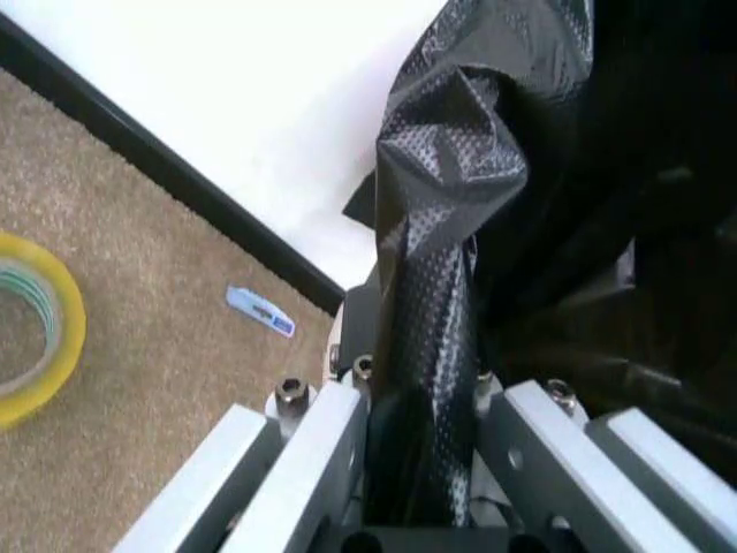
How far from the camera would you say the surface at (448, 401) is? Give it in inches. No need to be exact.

About 3 in.

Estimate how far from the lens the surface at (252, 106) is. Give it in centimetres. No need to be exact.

About 38 cm.

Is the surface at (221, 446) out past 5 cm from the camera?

Yes.

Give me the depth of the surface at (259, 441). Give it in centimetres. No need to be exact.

About 8 cm.

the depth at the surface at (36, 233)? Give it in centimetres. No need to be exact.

About 36 cm.

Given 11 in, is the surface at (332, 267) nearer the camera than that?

No.

